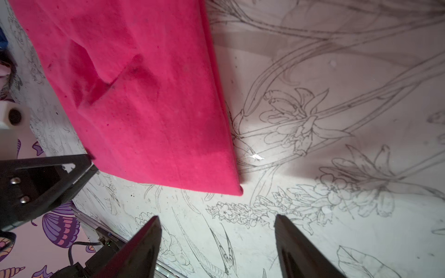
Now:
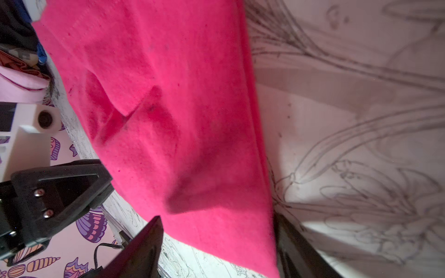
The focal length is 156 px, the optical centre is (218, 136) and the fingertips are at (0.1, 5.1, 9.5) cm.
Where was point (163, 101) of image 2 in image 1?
[145, 64]
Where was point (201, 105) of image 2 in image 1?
[175, 56]
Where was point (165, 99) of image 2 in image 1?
[147, 62]
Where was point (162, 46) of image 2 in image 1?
[143, 19]
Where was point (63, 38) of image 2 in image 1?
[52, 11]
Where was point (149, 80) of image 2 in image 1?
[132, 49]
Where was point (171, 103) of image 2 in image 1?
[152, 64]
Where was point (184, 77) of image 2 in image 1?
[162, 39]
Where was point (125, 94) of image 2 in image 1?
[110, 61]
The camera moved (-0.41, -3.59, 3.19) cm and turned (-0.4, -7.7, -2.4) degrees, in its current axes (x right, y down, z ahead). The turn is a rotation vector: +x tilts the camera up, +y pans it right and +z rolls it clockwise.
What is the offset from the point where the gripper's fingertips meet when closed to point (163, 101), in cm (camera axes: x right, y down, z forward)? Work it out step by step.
Same point in image 1: (145, 64)
Lens distortion: small, but non-square pixels can throw off triangulation
Estimated depth ≈ 9.2 cm
Right of the camera ≈ -3.2 cm
Down from the camera ≈ -1.9 cm
Offset = (right, down, depth) - fingertips = (-3.2, -1.9, 9.2) - (0.1, 5.1, 9.5) = (-3.3, -7.0, -0.3) cm
If I closed now, would that point be between the fingertips? no
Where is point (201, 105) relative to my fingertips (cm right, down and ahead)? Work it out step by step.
Same point in image 1: (175, 56)
Lens distortion: small, but non-square pixels can throw off triangulation
Estimated depth ≈ 8.0 cm
Right of the camera = (x - centre x) × depth / focal length = (201 - 218) × 8.0 / 156 = -0.9 cm
Down from the camera = (y - centre y) × depth / focal length = (105 - 136) × 8.0 / 156 = -1.6 cm
Offset = (right, down, depth) - fingertips = (-0.9, -1.6, 8.0) - (0.1, 5.1, 9.5) = (-1.0, -6.7, -1.5) cm
If I closed now, would that point be between the fingertips? no
